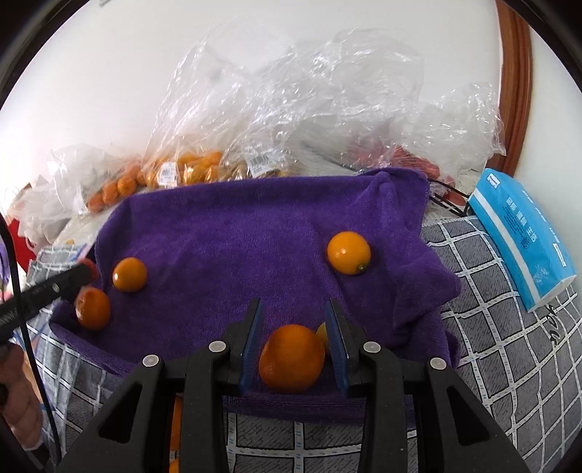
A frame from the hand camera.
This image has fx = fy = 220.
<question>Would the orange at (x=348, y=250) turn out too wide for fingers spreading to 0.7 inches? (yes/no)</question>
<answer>Yes.</answer>
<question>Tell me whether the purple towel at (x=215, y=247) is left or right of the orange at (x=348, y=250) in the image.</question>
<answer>left</answer>
